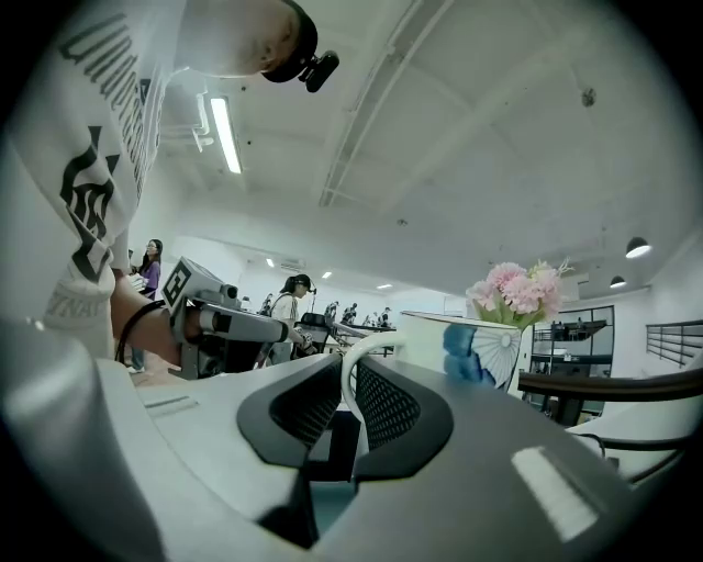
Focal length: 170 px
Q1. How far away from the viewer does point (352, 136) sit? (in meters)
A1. ~1.873 meters

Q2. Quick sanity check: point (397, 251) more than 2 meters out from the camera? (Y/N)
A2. Y

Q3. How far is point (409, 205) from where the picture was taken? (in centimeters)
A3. ~308.9 centimeters

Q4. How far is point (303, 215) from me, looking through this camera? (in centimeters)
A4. ~321.2 centimeters

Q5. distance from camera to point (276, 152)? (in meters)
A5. ~2.115 meters

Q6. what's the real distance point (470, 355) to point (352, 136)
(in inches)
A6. ~104.4 inches

